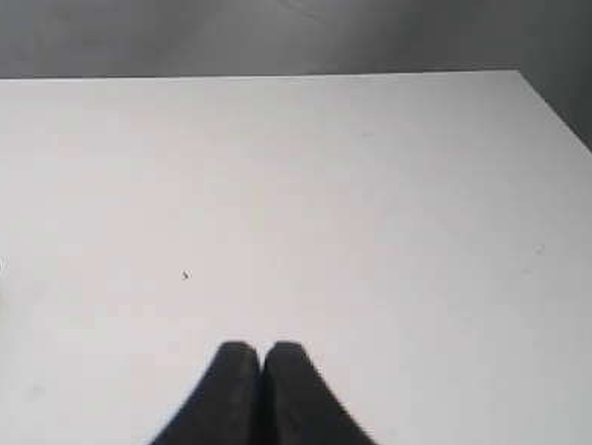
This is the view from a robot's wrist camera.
Prompt: Pick the nearer of the point at (419, 403) and the point at (355, 116).
Response: point at (419, 403)

Prompt: Depth estimate for the point at (280, 387), please. (in inches) Just the number.
Response: 3.8

Prompt: Distance from camera to the point at (26, 160): does it exceed 10 in?
Response: Yes

Prompt: Report the depth value at the point at (127, 75). (in inches) Just the number.
Response: 34.9

Prompt: How far is it from the point at (355, 116) over to the point at (280, 387) (inches)? Just the number.
Response: 20.8

